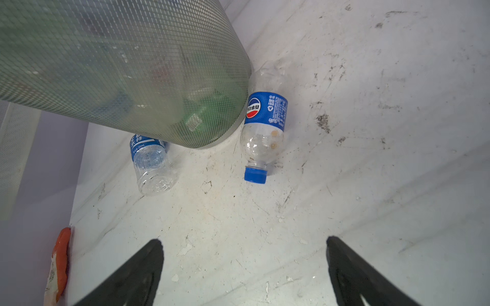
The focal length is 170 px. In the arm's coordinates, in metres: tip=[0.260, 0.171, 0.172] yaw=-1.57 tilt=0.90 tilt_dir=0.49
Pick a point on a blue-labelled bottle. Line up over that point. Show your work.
Blue-labelled bottle: pixel (150, 161)
Where the gripper would land: (302, 221)
Error right in the image ~ -0.253 m
Error up in the image ~ 0.093 m
Image right, in the arm's axes = (cos(yaw), sin(yaw)) = (cos(-1.57), sin(-1.57)) = (0.001, -1.000)
Image up, in the arm's axes = (-sin(yaw), cos(yaw)) = (1.000, 0.001)
Move = error right * image right + error up * image up = -0.253 * (0.001, -1.000) + 0.093 * (1.000, 0.001) = (0.093, 0.253) m
New position = tip + move = (0.260, 0.171) + (0.093, 0.253) = (0.353, 0.424) m
Length of the move = sqrt(0.093**2 + 0.253**2) = 0.270 m
Lined up before moving (within 0.02 m)? 0.270 >= 0.02, so no
